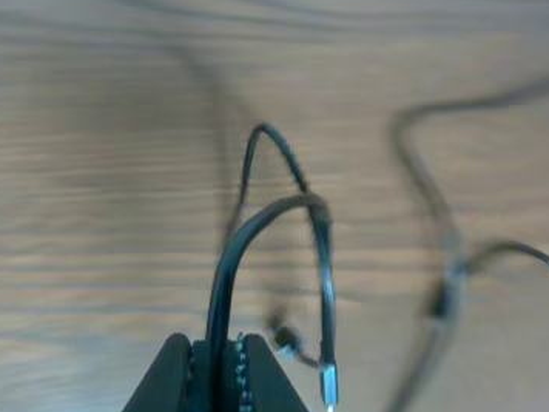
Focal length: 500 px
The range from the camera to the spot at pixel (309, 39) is 37.3 centimeters.
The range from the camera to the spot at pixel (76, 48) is 32.2 centimeters.
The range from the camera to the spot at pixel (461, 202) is 37.9 centimeters.
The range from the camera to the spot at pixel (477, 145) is 39.3 centimeters.
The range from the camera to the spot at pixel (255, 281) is 32.4 centimeters.
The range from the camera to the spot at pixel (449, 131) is 38.9 centimeters.
